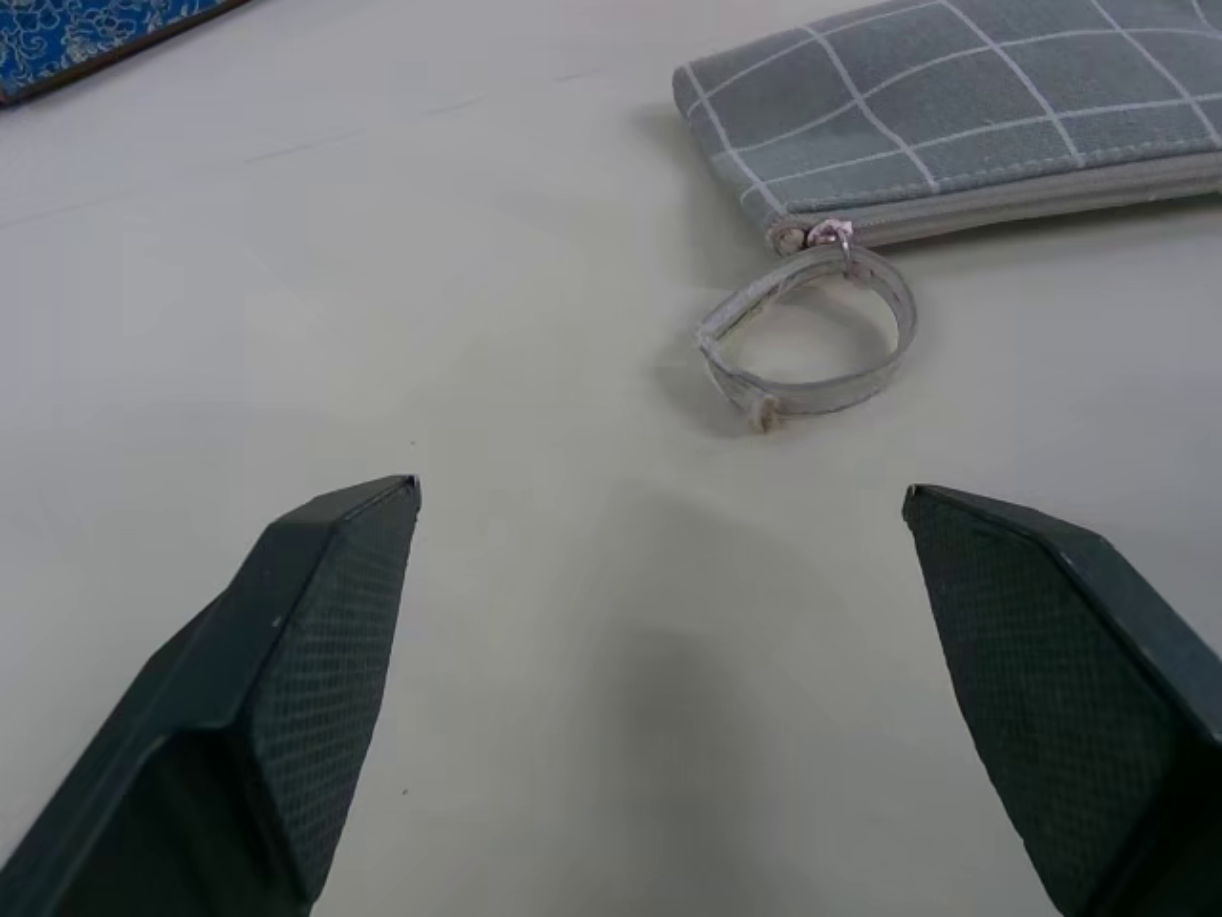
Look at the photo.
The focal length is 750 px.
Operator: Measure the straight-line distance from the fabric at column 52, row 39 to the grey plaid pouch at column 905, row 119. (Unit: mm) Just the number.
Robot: 382
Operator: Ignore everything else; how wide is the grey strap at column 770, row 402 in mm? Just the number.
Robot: 49
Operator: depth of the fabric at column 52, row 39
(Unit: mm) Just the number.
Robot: 344
